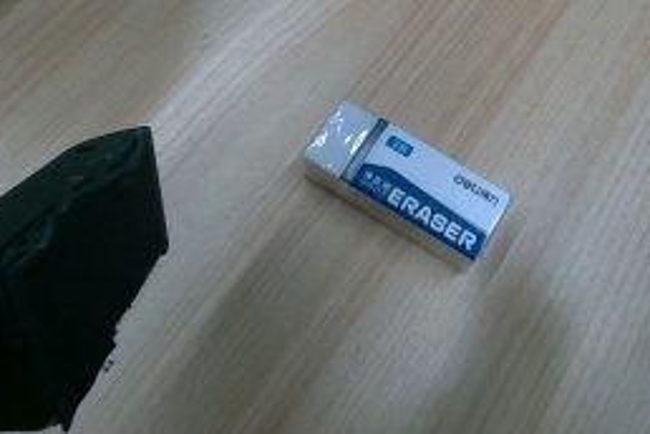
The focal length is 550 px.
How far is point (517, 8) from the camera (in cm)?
14.9
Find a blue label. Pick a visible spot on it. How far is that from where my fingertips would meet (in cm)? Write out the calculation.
Where the fingertips would meet: at (425, 193), depth ≈ 11.2 cm
Blue label: at (376, 180), depth ≈ 11.4 cm
Ahead = object depth − fingertip depth = 11.4 − 11.2 = 0.2 cm
Right of the fingertips ≈ -1.0 cm
Down from the fingertips ≈ -0.3 cm
Total distance = √(ahead² + right² + down²) = √(0.2² + (-1.0)² + (-0.3)²) = 1.1 cm
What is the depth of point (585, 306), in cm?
11.8
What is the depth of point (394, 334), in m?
0.113
